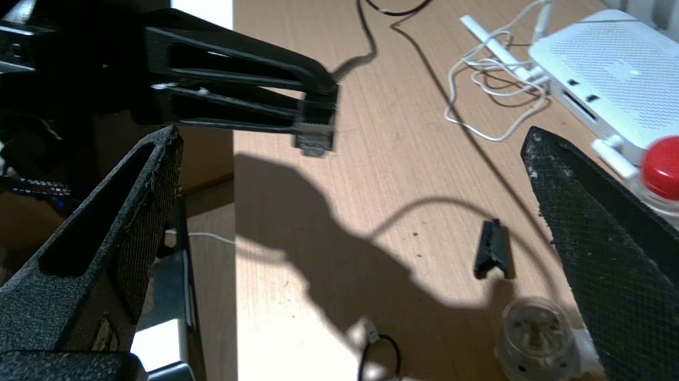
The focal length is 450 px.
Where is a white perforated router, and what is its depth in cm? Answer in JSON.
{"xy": [643, 91], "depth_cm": 45.2}
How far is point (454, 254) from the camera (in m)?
0.458
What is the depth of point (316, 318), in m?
0.471
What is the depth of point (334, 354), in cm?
44.0
